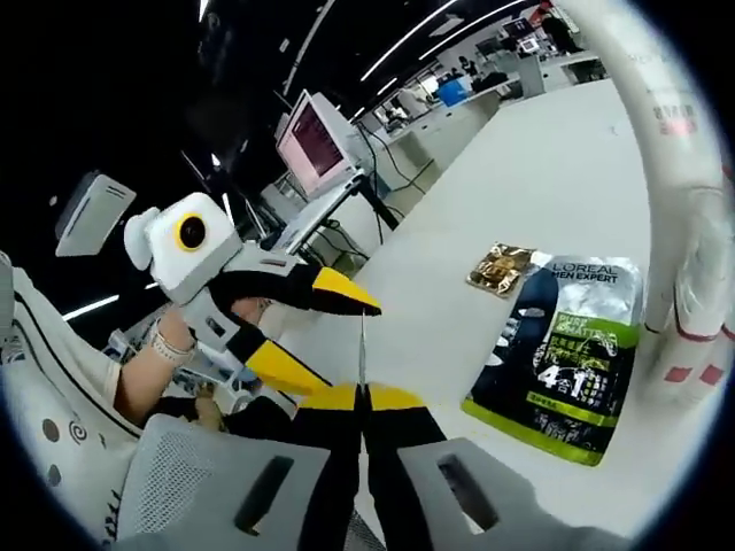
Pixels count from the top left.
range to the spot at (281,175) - 471 cm
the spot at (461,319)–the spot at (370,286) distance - 20 cm
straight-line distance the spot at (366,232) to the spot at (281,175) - 381 cm
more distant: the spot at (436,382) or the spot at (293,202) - The spot at (293,202)
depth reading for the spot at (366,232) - 188 cm
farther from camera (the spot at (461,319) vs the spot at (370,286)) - The spot at (370,286)
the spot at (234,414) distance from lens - 62 cm
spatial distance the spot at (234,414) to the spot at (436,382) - 75 cm
